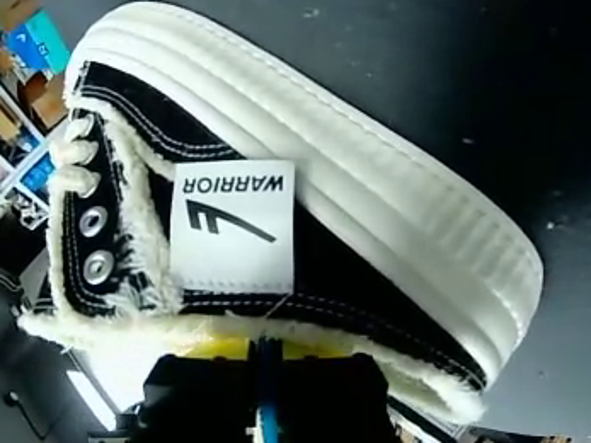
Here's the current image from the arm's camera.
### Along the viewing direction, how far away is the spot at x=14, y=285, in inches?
139 in or so.

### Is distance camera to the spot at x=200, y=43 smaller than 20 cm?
Yes.

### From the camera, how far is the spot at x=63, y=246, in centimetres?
Its depth is about 10 cm.

